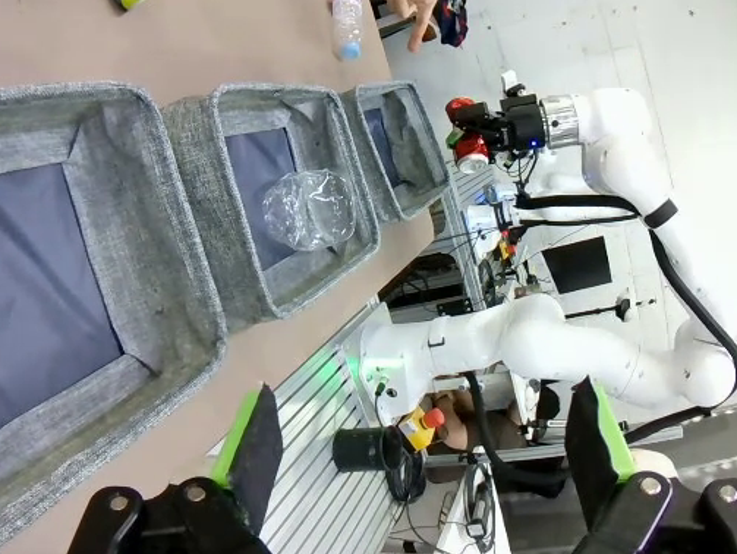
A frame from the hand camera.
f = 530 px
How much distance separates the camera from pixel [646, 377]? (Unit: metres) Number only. 0.813
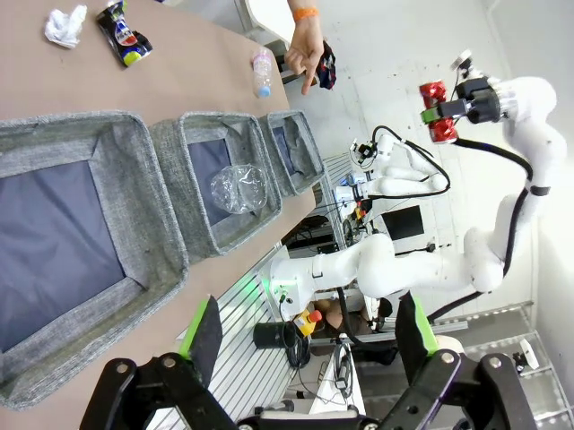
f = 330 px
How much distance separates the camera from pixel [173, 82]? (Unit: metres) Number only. 0.547
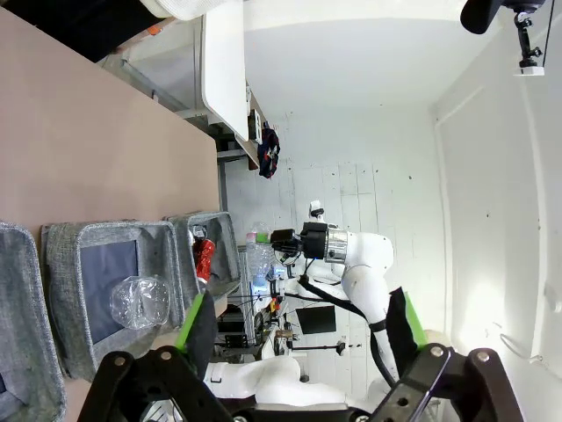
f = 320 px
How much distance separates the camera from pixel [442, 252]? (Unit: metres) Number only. 3.335
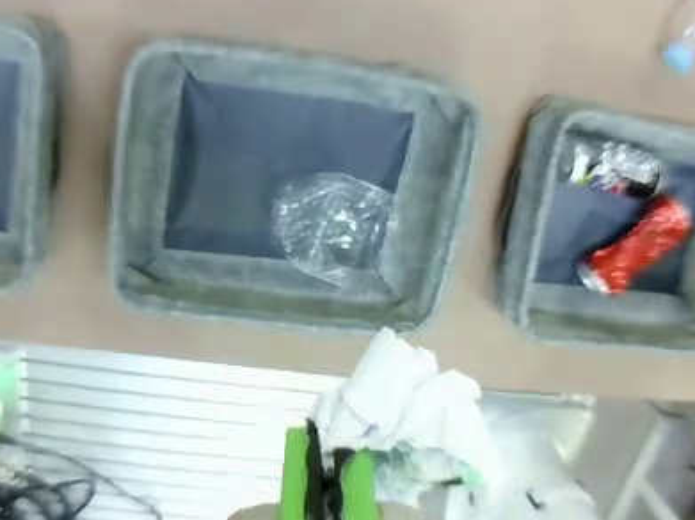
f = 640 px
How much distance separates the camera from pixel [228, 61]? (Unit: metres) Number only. 0.521
